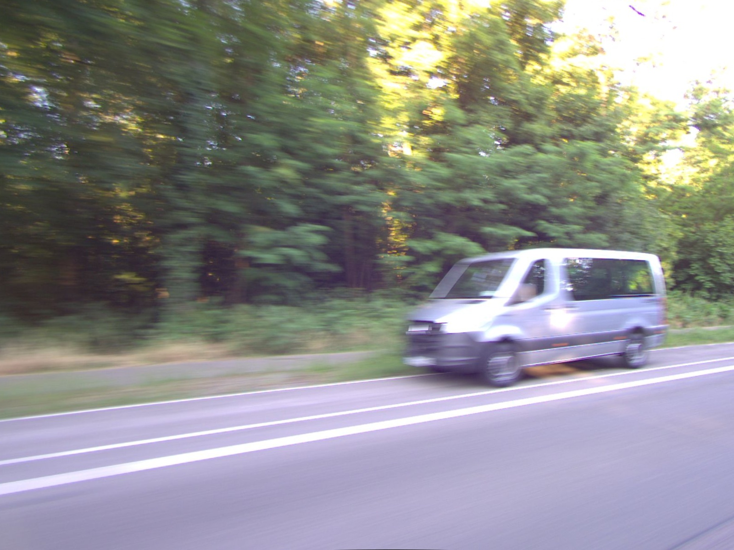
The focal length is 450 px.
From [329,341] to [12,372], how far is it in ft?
21.3

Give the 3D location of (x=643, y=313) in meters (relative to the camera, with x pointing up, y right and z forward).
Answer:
(-0.76, 5.76, 9.07)

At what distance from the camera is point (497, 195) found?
721 inches

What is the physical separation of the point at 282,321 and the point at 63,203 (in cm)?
774

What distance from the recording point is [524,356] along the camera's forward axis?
7.37 m

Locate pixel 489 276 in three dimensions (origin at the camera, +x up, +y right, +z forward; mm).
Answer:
(-18, 2564, 9324)

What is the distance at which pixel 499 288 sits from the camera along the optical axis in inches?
291

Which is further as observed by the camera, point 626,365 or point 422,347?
point 626,365

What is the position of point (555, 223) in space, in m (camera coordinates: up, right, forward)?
(1.83, 6.94, 16.26)

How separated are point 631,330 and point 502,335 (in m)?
3.38

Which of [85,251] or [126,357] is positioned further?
[85,251]

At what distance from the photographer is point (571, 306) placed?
800cm

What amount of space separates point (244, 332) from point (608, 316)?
8259mm

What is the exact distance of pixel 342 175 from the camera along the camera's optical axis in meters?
15.9

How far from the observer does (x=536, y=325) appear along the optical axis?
297 inches

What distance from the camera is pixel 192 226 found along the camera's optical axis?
454 inches

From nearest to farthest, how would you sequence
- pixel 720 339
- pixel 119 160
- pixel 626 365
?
1. pixel 626 365
2. pixel 119 160
3. pixel 720 339

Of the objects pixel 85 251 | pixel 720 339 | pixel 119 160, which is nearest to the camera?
pixel 119 160

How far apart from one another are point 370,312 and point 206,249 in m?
7.39

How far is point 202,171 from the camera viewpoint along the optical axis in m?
12.0

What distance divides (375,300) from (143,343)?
644cm

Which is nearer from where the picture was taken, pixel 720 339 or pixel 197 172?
pixel 197 172

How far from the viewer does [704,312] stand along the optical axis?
67.0ft
